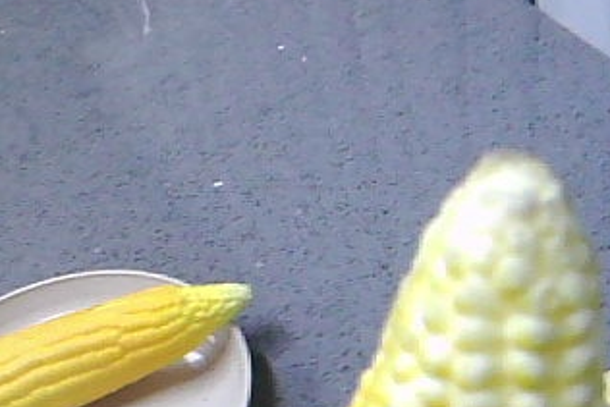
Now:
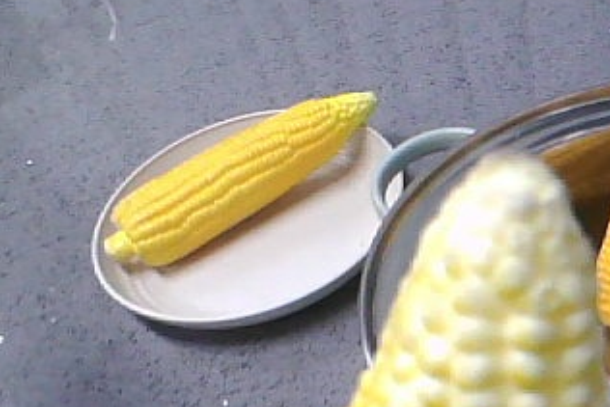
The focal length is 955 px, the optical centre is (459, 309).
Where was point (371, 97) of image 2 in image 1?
[245, 293]
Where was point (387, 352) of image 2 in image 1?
moved
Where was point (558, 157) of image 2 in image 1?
out of view
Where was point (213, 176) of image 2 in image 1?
[14, 371]
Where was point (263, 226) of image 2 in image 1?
out of view
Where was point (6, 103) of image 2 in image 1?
out of view
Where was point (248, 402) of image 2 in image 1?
out of view
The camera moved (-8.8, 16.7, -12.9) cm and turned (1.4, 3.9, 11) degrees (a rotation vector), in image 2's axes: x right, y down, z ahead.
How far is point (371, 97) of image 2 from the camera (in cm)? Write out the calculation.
In image 1: (245, 293)
Lens distortion: small
Corrected for the turn = (245, 293) rotated by (-1.4, -3.9, -11) degrees = (179, 364)
Disparity in y = 364 - 97 = 267 px
Pixels from centre = 364 - 309 = 55 px
Depth = (focal length × move down - pixels from centre × move ahead) / disparity = (955 × 16.7 - 55 × (-12.9)) / 267 = (15948.5 - (-709.5)) / 267 = 16658 / 267 = 62.4 cm
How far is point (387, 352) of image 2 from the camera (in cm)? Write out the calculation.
In image 1: it moved, so can't triangulate
Estimated depth ≈ 9.7 cm
